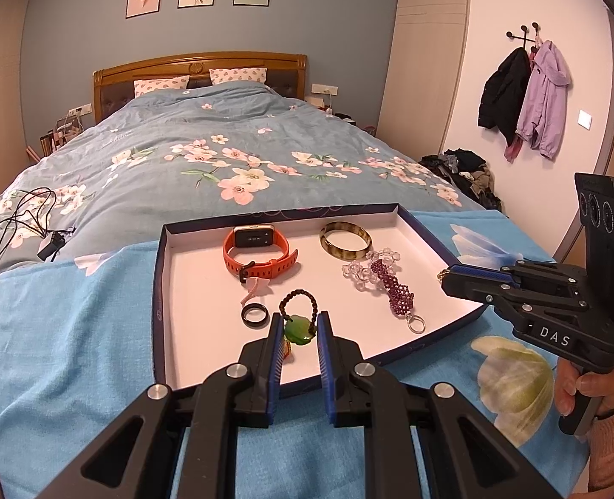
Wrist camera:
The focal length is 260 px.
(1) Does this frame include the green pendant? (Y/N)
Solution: Y.
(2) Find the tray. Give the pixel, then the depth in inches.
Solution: <159, 286>, 7.5 inches
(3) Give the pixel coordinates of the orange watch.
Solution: <258, 252>
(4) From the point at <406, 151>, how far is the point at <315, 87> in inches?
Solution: 39.8
